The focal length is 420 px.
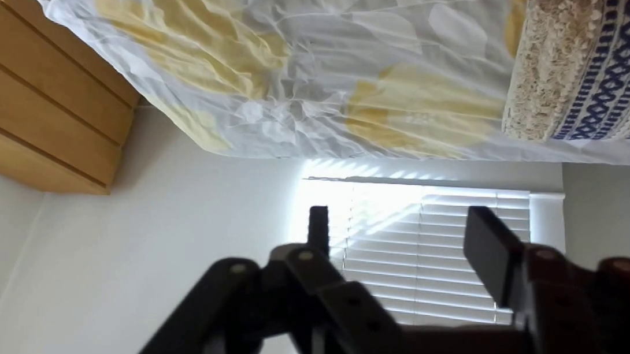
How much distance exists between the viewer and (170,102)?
131.1 cm

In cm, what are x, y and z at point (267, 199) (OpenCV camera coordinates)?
(-21.1, 10.1, 190.0)

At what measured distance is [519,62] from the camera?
84.0cm

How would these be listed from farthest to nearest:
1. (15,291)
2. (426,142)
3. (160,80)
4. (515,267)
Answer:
(15,291) > (426,142) > (160,80) > (515,267)

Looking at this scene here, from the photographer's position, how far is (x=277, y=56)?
104.2 centimetres

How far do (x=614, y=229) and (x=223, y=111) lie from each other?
1.375m

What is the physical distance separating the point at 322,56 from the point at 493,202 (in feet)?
3.055

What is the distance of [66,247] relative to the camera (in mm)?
2145

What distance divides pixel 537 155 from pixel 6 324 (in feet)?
8.033

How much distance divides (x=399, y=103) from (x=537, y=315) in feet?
3.586

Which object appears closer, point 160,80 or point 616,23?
point 616,23

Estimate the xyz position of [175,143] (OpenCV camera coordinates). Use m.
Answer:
(-0.708, -0.171, 2.167)

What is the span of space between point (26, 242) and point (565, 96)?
2.494 meters

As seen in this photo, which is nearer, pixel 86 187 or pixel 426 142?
pixel 426 142

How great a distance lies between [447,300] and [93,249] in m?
1.676

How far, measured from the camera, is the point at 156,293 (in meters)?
1.906

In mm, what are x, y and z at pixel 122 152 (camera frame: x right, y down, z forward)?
(-1010, -130, 2231)

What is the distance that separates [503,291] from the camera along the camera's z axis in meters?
0.135

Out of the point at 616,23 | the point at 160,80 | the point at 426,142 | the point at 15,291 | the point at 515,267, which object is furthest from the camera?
the point at 15,291

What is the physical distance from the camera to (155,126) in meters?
2.248

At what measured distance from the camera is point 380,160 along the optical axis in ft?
5.747

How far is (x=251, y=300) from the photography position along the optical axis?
0.111m
